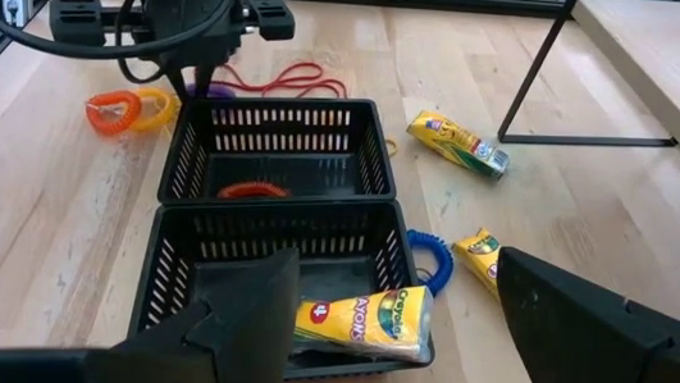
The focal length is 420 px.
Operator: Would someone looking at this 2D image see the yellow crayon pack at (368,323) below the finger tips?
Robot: Yes.
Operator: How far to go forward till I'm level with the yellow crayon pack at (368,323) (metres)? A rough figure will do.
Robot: Roughly 0.08m.
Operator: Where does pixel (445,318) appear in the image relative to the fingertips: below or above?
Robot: Below.
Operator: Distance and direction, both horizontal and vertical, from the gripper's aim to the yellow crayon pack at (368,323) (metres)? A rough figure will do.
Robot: 0.00m to the left, 0.08m down.
